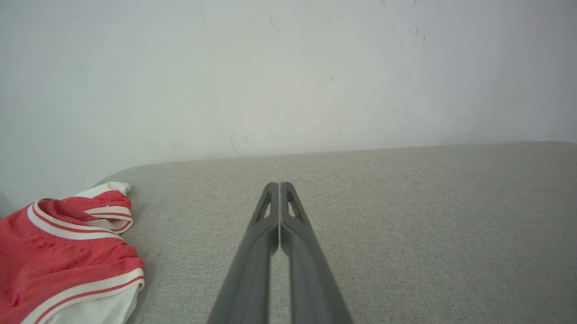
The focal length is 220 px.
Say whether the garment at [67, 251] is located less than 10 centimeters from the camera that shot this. no
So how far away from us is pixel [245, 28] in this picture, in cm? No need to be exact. It's roughly 41 centimeters from the lens.
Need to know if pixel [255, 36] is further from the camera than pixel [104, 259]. yes
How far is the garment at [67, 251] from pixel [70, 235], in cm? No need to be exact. 2 centimeters or so.
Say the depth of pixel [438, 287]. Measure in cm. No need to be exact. The camera is 20 centimeters from pixel [438, 287].
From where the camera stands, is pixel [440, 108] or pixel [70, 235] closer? Pretty sure it's pixel [70, 235].
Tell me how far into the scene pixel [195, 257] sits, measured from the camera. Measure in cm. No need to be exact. I'd estimate 25 centimeters.
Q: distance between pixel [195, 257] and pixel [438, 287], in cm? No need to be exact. Somewhere around 25 centimeters.
